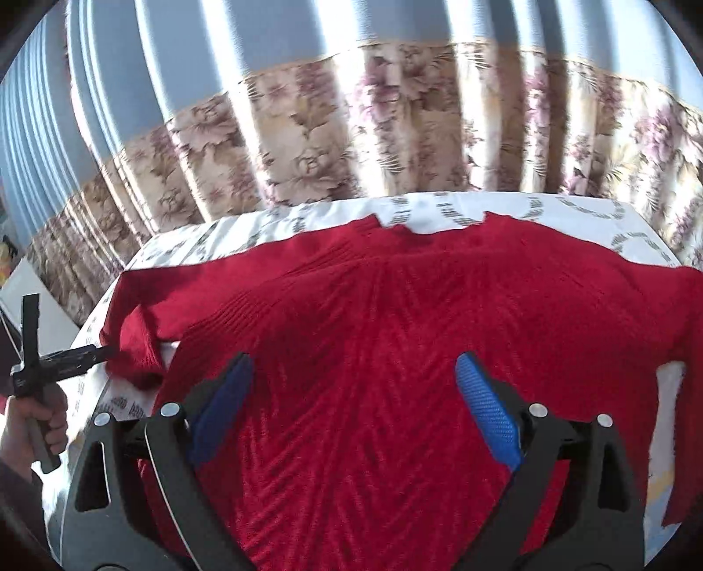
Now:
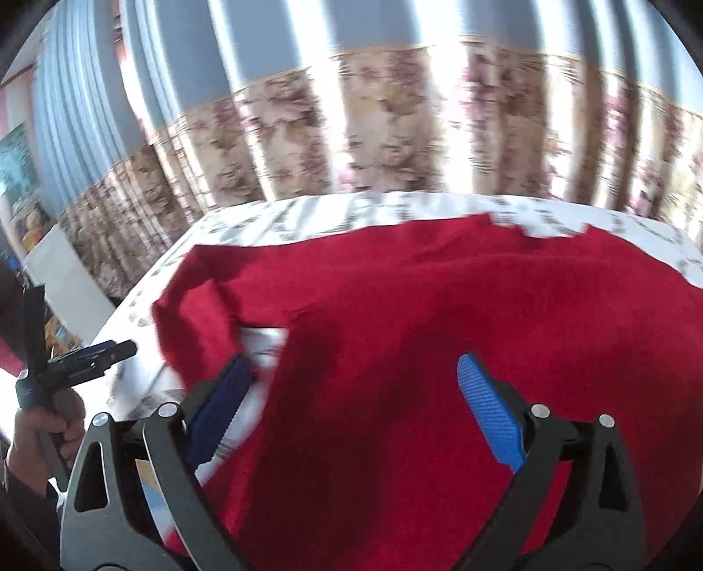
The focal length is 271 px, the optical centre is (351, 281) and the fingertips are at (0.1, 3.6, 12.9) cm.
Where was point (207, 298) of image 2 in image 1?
[135, 319]
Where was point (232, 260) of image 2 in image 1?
[154, 282]
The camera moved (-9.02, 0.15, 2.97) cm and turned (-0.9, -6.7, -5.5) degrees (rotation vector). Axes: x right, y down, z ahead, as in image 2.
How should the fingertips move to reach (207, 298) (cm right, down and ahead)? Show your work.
Same point in image 1: (135, 319)
Lens distortion: too large to triangulate
Estimated depth ≈ 26.3 cm
Right of the camera ≈ -15.6 cm
Down from the camera ≈ 1.9 cm
From the fingertips = (right, down, depth) - fingertips = (-15.6, 1.9, 26.3) - (0.1, 3.6, 12.9) = (-15.7, -1.7, 13.4) cm
Between the fingers? no
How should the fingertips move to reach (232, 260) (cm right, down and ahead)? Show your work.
Same point in image 1: (154, 282)
Lens distortion: too large to triangulate
Estimated depth ≈ 32.1 cm
Right of the camera ≈ -15.2 cm
Down from the camera ≈ -2.7 cm
From the fingertips = (right, down, depth) - fingertips = (-15.2, -2.7, 32.1) - (0.1, 3.6, 12.9) = (-15.3, -6.3, 19.2) cm
Between the fingers? no
